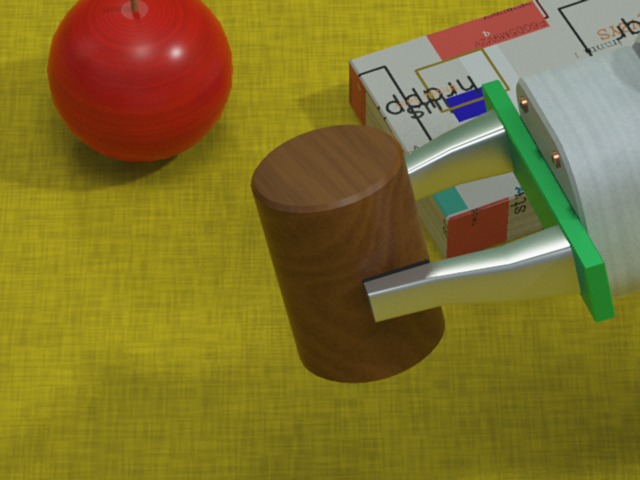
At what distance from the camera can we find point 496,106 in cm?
79.0

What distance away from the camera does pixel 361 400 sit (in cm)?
90.7

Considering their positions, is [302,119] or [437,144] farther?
[302,119]

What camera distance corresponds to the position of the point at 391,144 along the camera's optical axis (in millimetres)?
742

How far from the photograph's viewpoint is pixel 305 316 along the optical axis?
2.458 ft

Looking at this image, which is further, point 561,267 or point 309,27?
point 309,27

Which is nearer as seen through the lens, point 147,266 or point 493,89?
point 493,89

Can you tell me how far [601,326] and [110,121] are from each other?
0.19m

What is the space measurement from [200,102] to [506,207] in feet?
0.38

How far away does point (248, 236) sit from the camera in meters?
0.95

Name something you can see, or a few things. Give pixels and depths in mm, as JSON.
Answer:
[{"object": "cylinder", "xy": [340, 241], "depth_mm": 729}]

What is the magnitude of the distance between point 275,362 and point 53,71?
5.33 inches

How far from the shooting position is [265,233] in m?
0.74

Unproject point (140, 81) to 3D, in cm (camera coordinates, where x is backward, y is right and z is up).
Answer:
(-93.2, -6.4, 5.6)

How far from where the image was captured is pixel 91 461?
35.12 inches

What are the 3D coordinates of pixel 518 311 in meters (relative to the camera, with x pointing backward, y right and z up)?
(-0.931, 0.070, -0.025)

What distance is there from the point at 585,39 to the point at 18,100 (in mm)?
216

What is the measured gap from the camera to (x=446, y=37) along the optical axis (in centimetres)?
98.3
